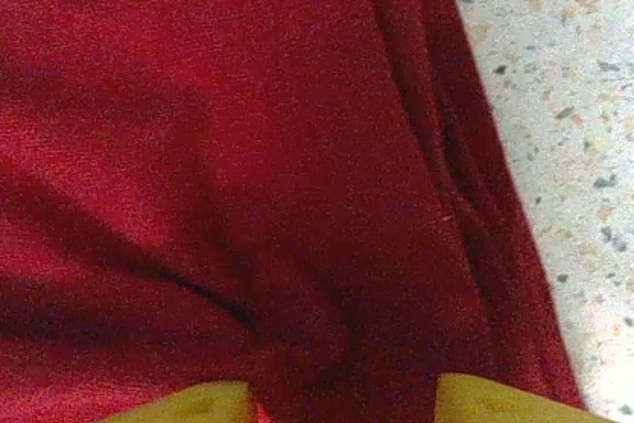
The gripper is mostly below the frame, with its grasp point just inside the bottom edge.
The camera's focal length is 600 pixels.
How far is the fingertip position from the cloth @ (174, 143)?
approx 6.1 cm

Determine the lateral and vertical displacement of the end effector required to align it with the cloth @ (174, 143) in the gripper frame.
left: 3.4 cm, up: 2.6 cm

